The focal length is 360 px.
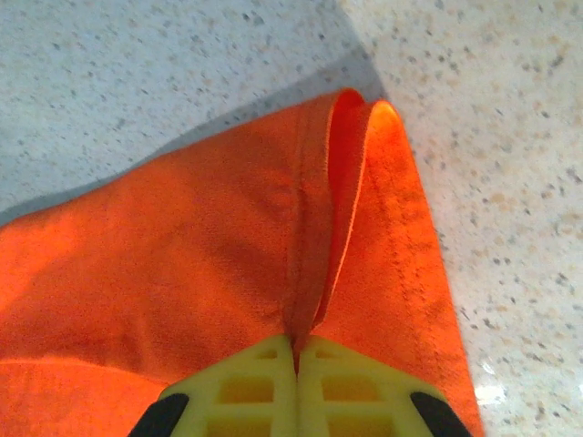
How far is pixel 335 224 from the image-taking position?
110 millimetres

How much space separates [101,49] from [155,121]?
0.059m

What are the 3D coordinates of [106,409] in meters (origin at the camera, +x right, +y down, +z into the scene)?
(-0.127, 0.127, 0.240)

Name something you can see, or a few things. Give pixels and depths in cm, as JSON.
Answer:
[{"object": "shirt", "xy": [182, 264], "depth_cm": 17.6}]

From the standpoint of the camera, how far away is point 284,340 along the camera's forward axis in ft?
0.284

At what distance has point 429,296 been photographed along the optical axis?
0.440 ft

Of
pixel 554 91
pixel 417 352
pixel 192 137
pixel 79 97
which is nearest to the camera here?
pixel 554 91

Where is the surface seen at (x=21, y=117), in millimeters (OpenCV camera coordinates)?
(-191, -74, 249)

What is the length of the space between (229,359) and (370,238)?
0.262 ft

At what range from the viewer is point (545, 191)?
0.115 meters

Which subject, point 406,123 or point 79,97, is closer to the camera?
point 406,123

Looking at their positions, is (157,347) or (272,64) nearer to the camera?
(272,64)

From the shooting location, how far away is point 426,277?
134mm

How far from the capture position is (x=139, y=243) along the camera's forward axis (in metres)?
0.190

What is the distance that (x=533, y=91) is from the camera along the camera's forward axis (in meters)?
0.113

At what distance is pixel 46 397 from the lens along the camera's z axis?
0.891ft

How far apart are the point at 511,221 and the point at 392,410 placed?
0.299 ft

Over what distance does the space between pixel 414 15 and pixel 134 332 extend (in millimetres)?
202
